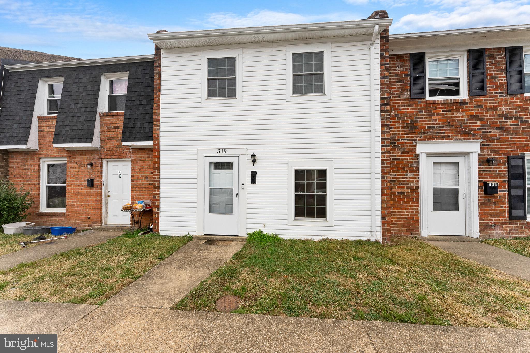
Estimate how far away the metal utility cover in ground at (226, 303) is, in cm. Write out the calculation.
Edge pixels: (215, 303), (240, 303)
Real size ~ 32.1 cm
Size in pixels = 240 - 215 = 25 px
Focal length ~ 250 px
Depth = focal length * real size / size in pixels = 250 * 32.1 / 25 = 321.0 cm
